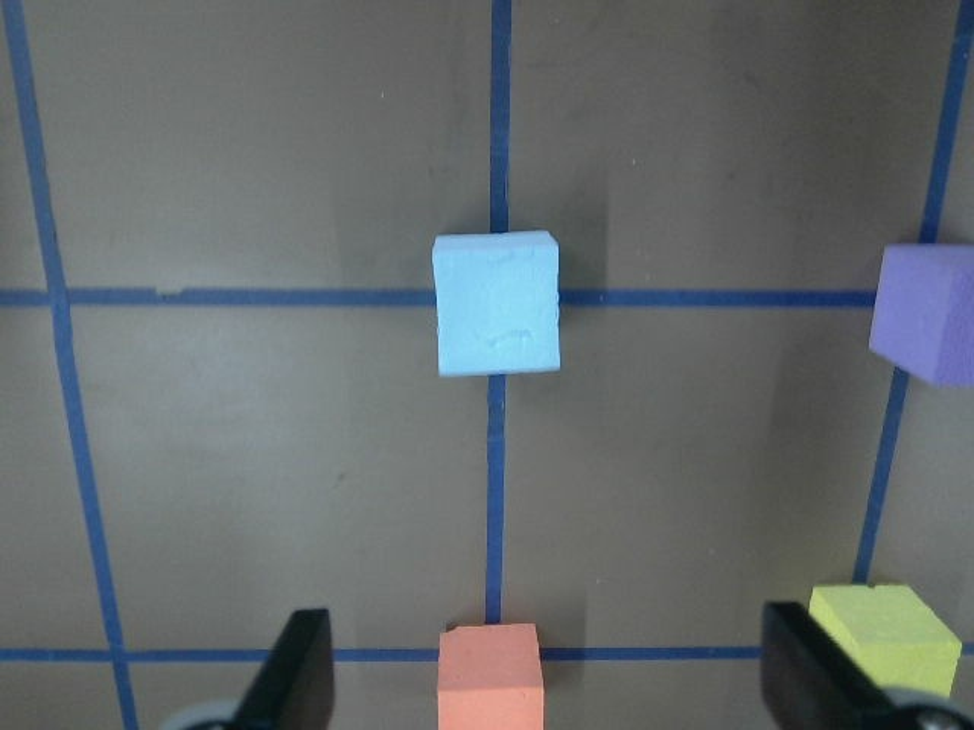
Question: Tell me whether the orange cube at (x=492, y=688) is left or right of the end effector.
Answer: left

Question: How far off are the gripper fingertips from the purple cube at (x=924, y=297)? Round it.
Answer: 30 centimetres

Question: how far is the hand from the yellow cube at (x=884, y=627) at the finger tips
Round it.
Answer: 35 centimetres

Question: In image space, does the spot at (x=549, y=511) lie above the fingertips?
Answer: yes

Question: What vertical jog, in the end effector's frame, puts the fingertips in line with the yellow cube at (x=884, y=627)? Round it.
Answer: down 13 centimetres

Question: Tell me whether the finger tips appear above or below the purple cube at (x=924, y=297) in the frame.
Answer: below

